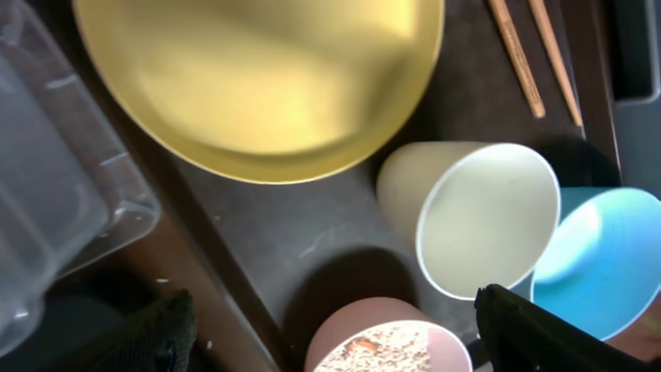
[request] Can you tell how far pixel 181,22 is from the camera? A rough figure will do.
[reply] 18cm
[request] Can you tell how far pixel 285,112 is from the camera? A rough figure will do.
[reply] 20cm
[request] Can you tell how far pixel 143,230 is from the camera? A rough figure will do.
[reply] 20cm
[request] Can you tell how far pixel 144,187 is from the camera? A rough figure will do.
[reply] 19cm
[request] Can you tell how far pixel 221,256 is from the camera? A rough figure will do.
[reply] 22cm
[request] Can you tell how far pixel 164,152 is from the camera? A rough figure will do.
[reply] 19cm
